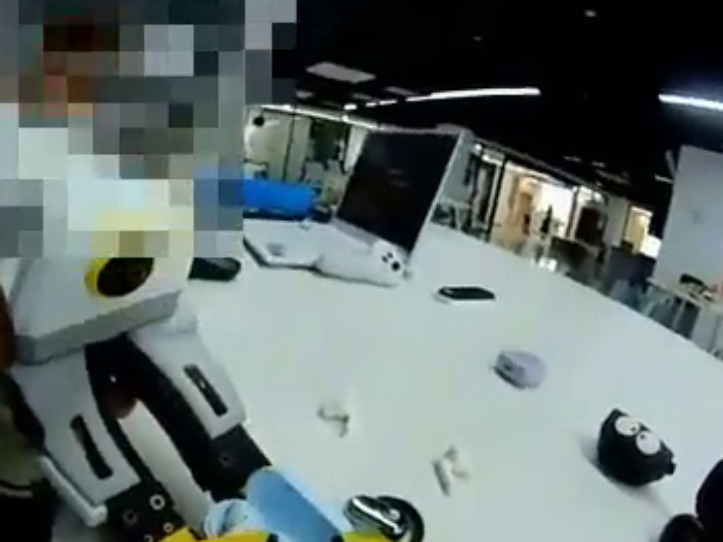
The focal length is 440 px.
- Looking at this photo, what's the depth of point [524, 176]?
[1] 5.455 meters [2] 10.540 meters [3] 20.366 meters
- 1
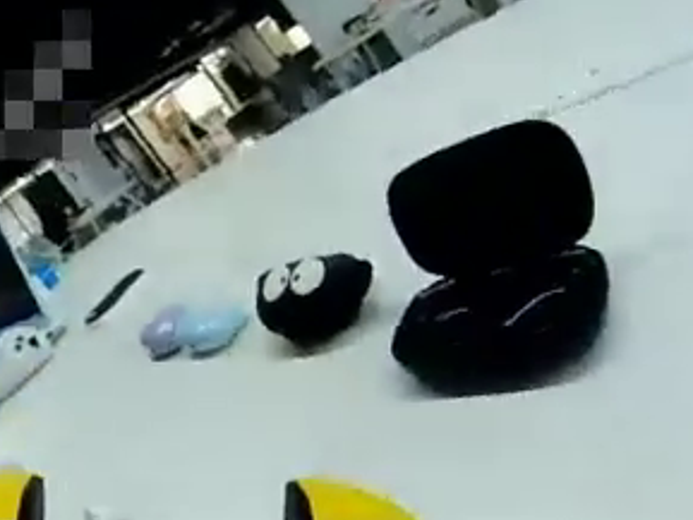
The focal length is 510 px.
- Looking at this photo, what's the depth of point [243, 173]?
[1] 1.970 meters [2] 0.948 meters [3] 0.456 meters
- 2
